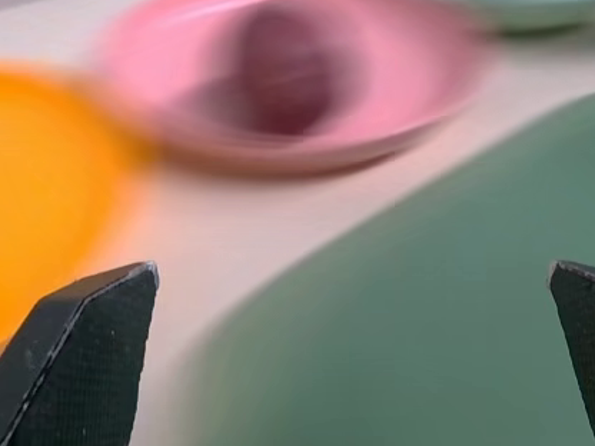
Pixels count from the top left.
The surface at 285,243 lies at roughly 9 inches from the camera.
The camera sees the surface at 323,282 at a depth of 8 inches.
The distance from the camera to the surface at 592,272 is 3 inches.
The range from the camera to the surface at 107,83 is 11 inches.
